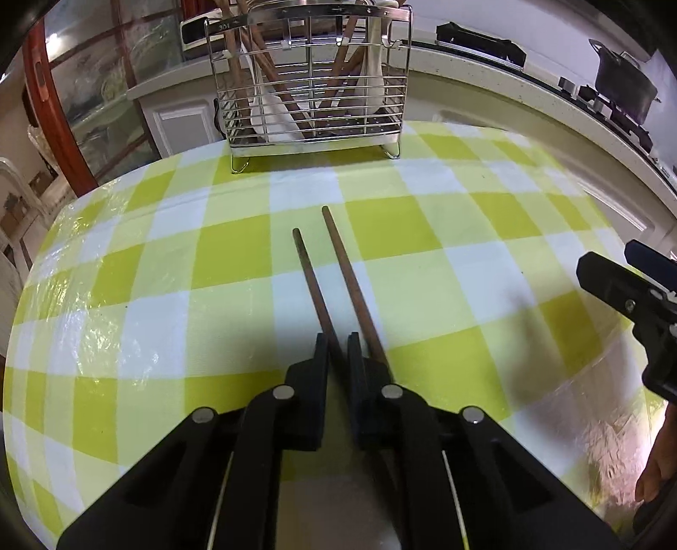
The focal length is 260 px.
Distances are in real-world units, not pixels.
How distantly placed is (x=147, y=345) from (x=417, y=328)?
0.532 feet

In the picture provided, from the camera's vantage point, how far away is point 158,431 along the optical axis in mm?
98

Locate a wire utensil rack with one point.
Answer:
(396,83)

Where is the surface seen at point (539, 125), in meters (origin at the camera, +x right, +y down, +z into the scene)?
(0.333, -0.249, 0.285)

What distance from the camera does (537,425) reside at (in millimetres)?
97

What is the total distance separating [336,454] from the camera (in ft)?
0.324

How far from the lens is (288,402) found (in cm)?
7.4

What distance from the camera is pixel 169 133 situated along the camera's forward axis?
583mm

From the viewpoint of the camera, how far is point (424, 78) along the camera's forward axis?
1.045 ft

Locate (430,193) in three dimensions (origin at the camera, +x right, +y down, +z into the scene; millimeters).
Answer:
(76, -68, 201)

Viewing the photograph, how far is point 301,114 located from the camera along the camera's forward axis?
0.189m

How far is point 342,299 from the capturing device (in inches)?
5.74

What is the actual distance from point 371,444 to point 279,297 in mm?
99

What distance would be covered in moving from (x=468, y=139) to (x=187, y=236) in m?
0.330

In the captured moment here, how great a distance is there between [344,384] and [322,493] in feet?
0.184

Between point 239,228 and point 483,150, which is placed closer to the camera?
point 239,228

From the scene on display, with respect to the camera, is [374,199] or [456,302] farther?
[374,199]

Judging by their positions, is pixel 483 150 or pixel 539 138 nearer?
pixel 483 150
